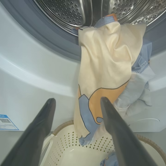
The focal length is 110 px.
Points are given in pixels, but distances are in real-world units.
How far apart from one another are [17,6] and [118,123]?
0.532 feet

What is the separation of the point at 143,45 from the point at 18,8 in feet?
0.61

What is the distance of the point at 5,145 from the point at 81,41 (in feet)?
1.29

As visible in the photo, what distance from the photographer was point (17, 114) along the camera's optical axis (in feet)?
0.90

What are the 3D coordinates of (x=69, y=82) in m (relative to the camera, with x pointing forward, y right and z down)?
(0.217, -0.026, -0.001)

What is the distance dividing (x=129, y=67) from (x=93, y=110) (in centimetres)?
9.8

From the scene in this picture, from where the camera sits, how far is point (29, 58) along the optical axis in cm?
17.6

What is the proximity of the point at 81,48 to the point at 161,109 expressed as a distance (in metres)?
0.23

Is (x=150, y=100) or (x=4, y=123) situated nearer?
(x=150, y=100)

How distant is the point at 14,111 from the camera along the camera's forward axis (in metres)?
0.27

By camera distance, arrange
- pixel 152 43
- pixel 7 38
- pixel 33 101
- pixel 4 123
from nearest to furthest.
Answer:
1. pixel 7 38
2. pixel 152 43
3. pixel 33 101
4. pixel 4 123

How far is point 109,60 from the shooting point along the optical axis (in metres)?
0.17

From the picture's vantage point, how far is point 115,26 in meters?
0.19

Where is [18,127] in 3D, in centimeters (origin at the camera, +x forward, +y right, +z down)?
(34.0, -19.3, 13.5)

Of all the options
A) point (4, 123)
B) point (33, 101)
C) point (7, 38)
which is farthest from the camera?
point (4, 123)

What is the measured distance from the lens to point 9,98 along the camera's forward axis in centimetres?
22.7

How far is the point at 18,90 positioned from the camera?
0.687 feet

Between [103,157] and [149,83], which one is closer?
[149,83]

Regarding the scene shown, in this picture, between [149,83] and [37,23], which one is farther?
[149,83]

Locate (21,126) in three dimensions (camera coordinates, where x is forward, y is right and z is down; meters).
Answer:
(0.332, -0.179, 0.127)

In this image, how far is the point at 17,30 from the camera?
14.5 centimetres

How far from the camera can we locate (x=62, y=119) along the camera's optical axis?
0.29 metres

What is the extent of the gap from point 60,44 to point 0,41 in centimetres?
8.2
